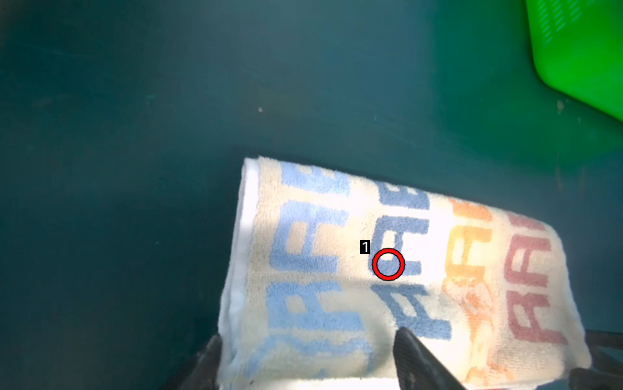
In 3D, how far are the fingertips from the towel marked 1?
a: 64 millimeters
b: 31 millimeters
a
